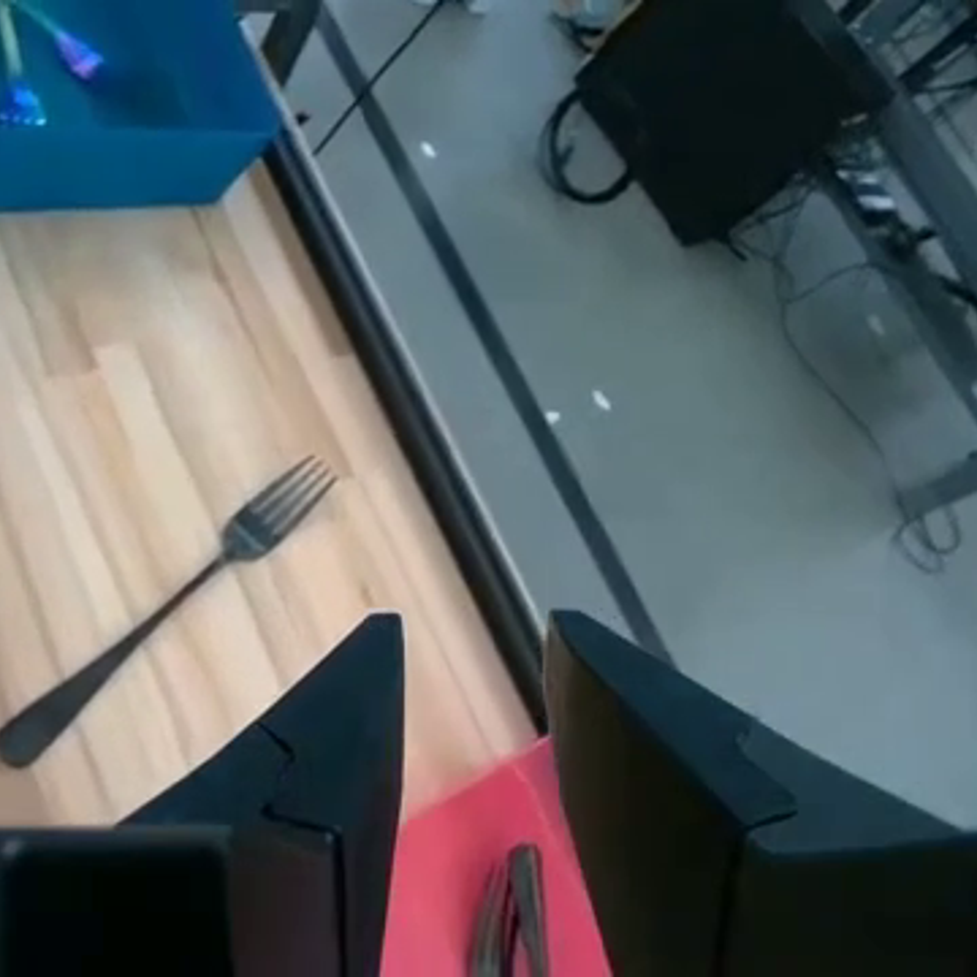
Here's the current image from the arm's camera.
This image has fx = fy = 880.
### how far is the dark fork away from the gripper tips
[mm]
323 mm.

